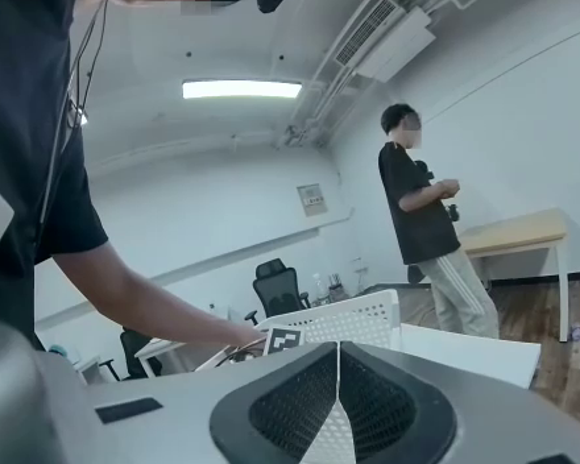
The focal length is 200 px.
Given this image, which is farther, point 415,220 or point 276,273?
point 276,273

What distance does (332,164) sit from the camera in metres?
3.712

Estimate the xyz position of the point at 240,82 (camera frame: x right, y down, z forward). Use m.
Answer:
(-0.538, -1.443, 1.753)

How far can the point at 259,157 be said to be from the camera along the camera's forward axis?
3.293 meters

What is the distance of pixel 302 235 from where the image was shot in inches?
128.45

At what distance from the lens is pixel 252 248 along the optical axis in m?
3.002

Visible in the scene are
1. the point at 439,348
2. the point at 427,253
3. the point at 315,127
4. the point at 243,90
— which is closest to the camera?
the point at 439,348

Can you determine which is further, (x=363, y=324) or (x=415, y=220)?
(x=415, y=220)

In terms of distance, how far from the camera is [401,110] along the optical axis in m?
0.954

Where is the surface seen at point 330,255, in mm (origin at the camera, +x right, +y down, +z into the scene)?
(674, 392, 3323)

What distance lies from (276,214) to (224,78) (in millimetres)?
1951

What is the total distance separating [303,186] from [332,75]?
1776mm

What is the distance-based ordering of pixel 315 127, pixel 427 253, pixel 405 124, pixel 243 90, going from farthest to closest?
pixel 315 127 > pixel 243 90 > pixel 405 124 > pixel 427 253

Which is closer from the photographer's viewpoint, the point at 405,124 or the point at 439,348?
the point at 439,348

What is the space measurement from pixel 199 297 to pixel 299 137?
2946mm

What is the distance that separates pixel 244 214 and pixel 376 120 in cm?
238.9

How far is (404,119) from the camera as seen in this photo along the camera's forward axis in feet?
3.100

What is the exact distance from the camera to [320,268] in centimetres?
322.6

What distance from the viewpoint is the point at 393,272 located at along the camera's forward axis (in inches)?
114.19

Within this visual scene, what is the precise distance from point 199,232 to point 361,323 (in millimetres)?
2812

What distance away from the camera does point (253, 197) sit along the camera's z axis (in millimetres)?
3139

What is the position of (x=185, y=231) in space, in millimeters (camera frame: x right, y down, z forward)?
(-1463, -21, 2756)

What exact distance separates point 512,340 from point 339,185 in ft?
11.207
